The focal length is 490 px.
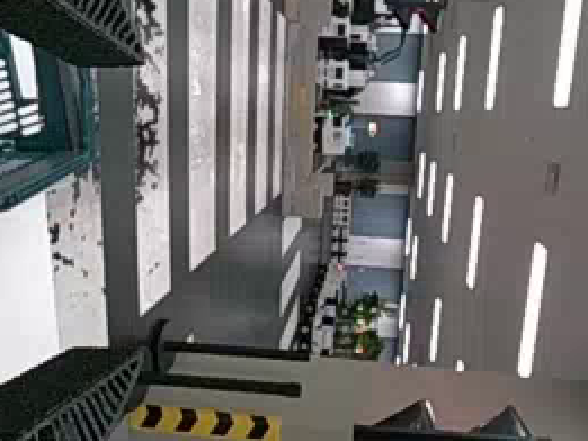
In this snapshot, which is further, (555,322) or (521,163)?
(521,163)

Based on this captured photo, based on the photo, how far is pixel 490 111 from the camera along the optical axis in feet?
19.757

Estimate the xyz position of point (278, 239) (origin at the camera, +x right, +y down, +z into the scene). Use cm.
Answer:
(-20.0, 25.3, 657.8)

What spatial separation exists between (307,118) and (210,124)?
3692 millimetres

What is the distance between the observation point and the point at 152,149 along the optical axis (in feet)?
8.698

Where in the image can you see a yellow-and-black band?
[203,421]

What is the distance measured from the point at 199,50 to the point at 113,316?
1.793m

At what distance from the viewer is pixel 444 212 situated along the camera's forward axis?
867.3cm

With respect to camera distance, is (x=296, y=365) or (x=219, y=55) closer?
(x=296, y=365)

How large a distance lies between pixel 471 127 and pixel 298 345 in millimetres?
4695

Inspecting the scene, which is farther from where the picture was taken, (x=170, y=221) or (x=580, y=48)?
(x=580, y=48)

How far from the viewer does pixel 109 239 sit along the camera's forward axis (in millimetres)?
2298

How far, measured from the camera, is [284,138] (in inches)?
260.24

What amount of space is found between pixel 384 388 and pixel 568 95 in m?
2.664

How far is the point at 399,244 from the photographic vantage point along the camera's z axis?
13.419 m

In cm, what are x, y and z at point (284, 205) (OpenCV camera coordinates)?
(-11.3, -20.4, 674.0)

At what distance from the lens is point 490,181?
19.154ft

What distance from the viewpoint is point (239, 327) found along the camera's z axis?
4.839 metres
